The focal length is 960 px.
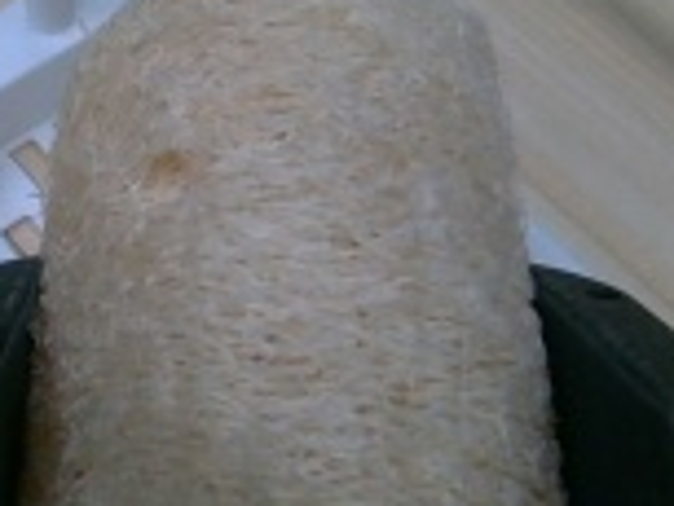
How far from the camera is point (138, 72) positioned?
73 millimetres

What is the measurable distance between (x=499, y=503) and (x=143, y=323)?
0.085 ft

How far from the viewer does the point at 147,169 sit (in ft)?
0.227

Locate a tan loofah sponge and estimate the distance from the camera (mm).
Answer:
(284, 279), 64 mm

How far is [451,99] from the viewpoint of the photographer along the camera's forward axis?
2.96 inches

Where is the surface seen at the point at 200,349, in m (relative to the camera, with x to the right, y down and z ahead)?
(-0.009, 0.006, 0.062)

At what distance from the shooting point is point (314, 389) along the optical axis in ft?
0.200

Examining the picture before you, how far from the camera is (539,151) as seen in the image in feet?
0.561

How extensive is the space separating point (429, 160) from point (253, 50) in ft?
0.050

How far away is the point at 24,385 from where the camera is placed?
0.076 metres

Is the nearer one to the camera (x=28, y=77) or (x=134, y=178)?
(x=134, y=178)

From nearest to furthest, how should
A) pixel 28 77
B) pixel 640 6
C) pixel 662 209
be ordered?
pixel 28 77
pixel 662 209
pixel 640 6

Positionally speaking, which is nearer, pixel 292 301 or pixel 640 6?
pixel 292 301

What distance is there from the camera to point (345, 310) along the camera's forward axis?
0.063 m

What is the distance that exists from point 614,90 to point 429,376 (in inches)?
5.10

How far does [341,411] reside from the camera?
6.1cm

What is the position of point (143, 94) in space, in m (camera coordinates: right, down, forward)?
(-0.015, -0.012, 0.072)
